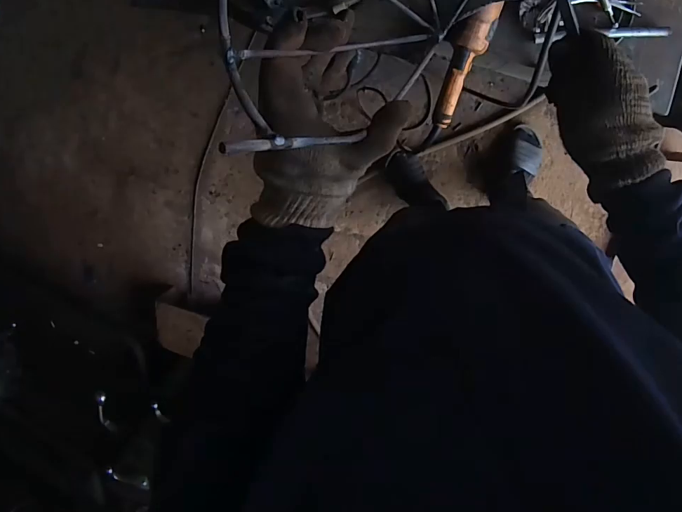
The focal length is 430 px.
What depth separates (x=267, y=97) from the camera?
0.893ft

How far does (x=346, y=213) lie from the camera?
131.6 centimetres

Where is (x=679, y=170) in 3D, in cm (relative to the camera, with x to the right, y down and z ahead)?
(107.2, -27.8, 105.4)

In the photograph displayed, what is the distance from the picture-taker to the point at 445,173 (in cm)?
120.5

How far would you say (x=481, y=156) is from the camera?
116.4 centimetres

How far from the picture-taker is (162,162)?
1.414m

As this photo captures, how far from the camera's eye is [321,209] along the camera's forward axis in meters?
0.325

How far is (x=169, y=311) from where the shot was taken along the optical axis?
1443 mm

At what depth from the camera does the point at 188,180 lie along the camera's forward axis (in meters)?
1.402

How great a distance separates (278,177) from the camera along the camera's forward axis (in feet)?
1.005
